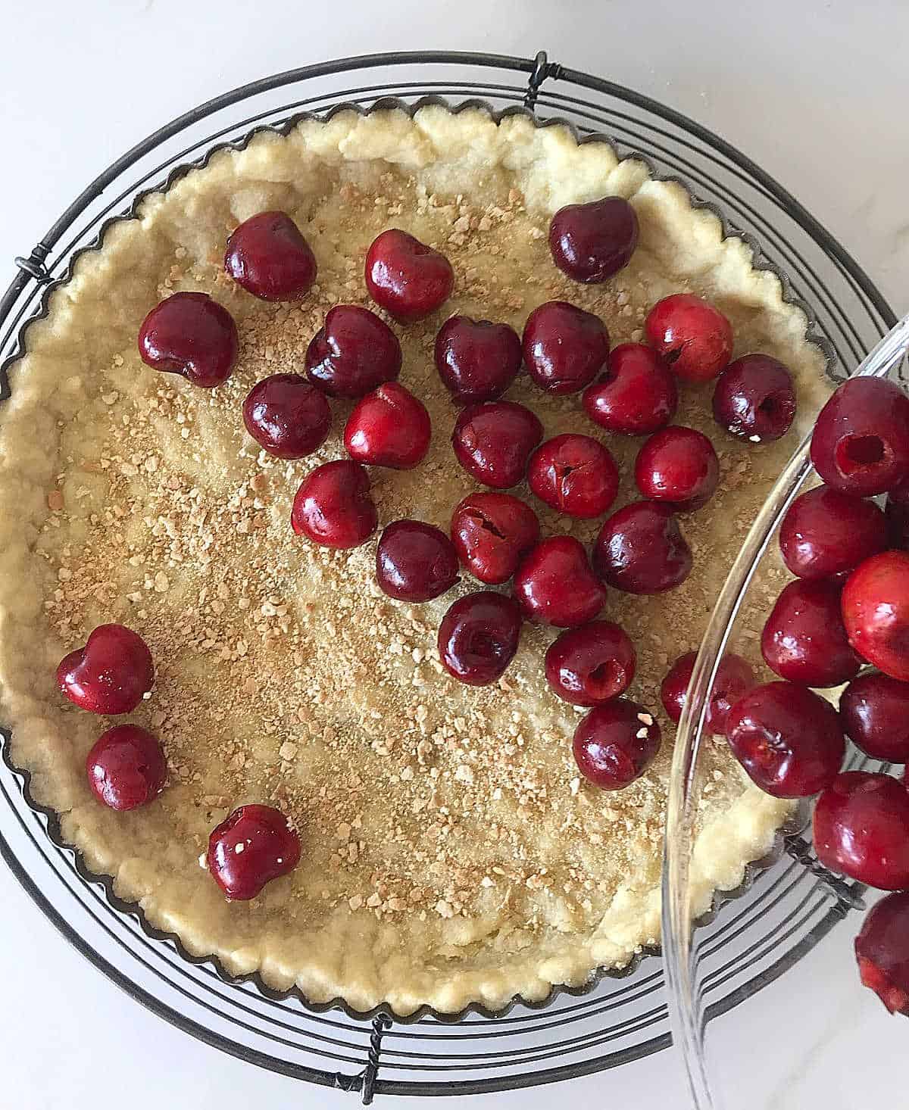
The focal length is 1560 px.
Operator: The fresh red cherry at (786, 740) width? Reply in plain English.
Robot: The estimated width of the fresh red cherry at (786, 740) is 2.5 centimeters.
